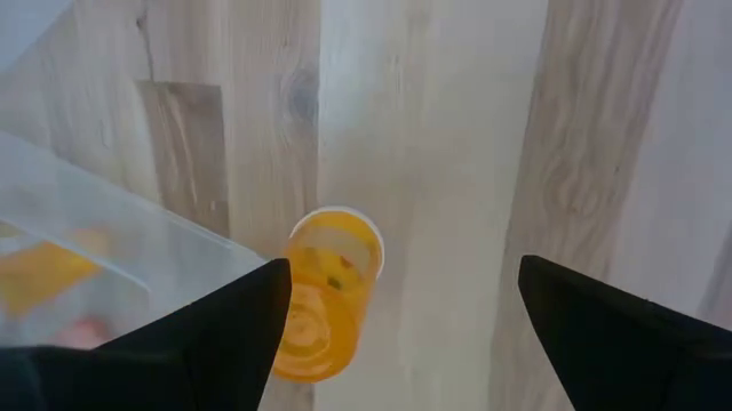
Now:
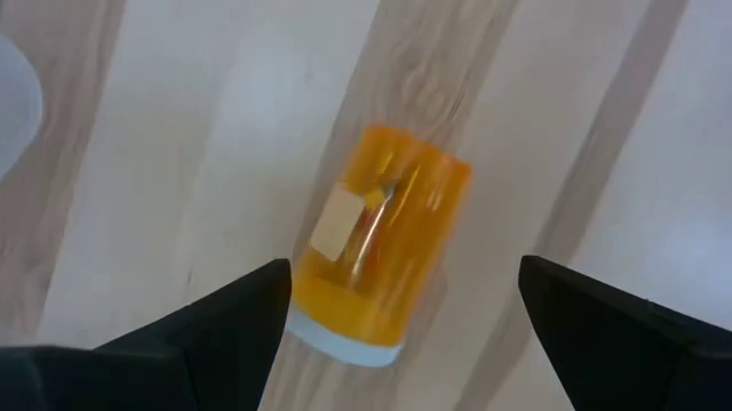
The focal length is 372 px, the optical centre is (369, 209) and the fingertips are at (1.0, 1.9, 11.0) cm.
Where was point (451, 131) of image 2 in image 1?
[609, 219]
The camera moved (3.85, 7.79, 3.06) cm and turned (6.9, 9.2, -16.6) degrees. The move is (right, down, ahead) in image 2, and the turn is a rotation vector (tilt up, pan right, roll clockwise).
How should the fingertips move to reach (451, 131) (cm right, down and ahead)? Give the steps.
Same point in image 1: (609, 219)
Lens distortion: small
Without the rotation = (609, 219) rotated by (-6.9, -9.2, 16.6) degrees = (518, 317)
Shift in y = 317 - 131 = 186 px
Pixels from centre = 317 - 209 = 108 px
Depth = (focal length * move down - pixels from centre * move ahead) / shift = (372 * 7.79 - 108 * 3.06) / 186 = (2897.88 - 330.48) / 186 = 2567.4 / 186 = 13.8 cm
Right of the camera = (x - centre x) * depth / focal length = (451 - 369) * 13.8 / 372 = 3.0 cm
Down from the camera = (y - centre y) * depth / focal length = (131 - 209) * 13.8 / 372 = -2.9 cm
Offset = (right, down, depth) - fingertips = (3.0, -2.9, 13.8) - (1.0, 1.9, 11.0) = (2.0, -4.8, 2.8) cm
Is that point where the fingertips would close? no
